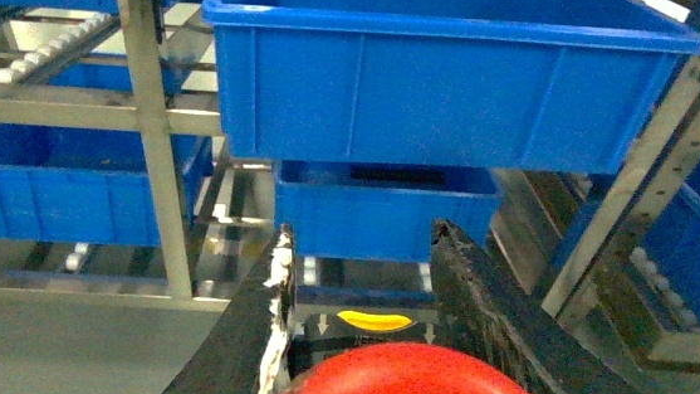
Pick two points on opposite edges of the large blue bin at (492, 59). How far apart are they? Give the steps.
Actual span ~ 42.1 cm
Edges: (216, 44), (673, 70)
Span in the image = sqrt((673 - 216)**2 + (70 - 44)**2) = 458 px
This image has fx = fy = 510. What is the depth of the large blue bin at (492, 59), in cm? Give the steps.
Distance = focal length * actual span / span in the image = 510 * 42.1 / 458 = 46.9 cm
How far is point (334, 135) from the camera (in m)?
0.499
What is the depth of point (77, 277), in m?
0.869
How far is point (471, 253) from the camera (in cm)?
8.4
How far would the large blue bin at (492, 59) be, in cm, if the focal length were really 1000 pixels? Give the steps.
Distance = focal length * actual span / span in the image = 1000 * 42.1 / 458 = 91.9 cm
